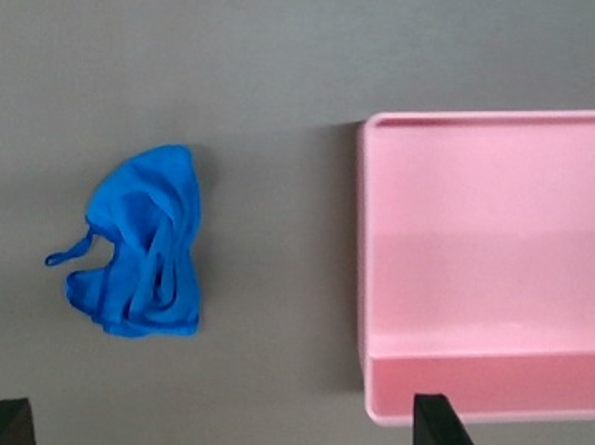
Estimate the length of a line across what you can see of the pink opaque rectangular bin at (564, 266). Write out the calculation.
Physical size ≈ 25.6 cm
Edges: (574, 112), (580, 417)
Size in pixels = sqrt((580 - 574)^2 + (417 - 112)^2) = 305 px
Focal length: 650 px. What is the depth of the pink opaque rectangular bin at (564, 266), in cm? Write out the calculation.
Depth = focal length * physical size / size in pixels = 650 * 25.6 / 305 = 54.6 cm
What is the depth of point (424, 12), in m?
0.555
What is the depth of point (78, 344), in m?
0.595
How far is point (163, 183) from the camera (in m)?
0.542
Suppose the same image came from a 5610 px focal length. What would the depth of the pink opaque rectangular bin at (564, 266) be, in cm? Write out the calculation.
Depth = focal length * physical size / size in pixels = 5610 * 25.6 / 305 = 470.9 cm
